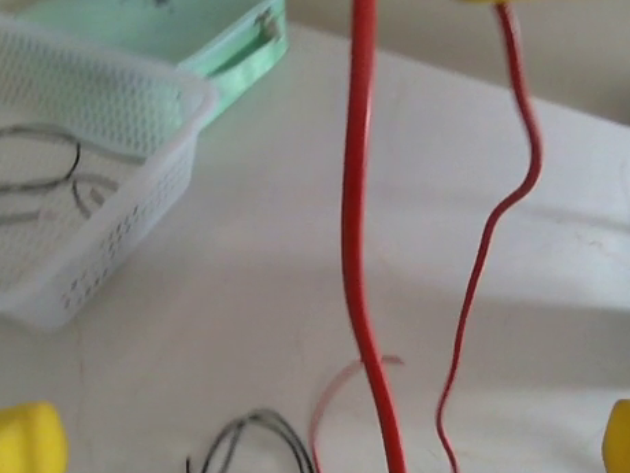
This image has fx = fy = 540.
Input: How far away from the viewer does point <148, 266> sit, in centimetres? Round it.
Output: 47cm
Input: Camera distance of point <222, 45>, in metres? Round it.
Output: 0.55m
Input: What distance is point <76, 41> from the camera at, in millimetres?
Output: 508mm
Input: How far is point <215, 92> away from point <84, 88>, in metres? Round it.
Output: 0.16m
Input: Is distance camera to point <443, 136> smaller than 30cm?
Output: no
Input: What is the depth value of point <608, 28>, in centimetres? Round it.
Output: 59cm
